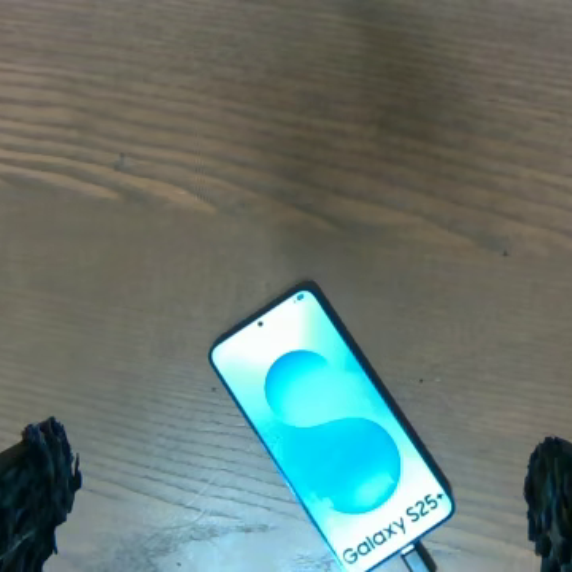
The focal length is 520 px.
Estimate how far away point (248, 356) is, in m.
0.303
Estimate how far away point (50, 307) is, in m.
0.317
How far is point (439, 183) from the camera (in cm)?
31.9
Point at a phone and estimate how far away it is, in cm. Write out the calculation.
Pixel: (353, 461)
Edge pixels: (277, 465), (387, 393)
Size in the image = sqrt((387 - 277)^2 + (465 - 393)^2) = 131 px
True size ≈ 7.6 cm
Distance = focal length * true size / size in the image = 520 * 7.6 / 131 = 30.2 cm
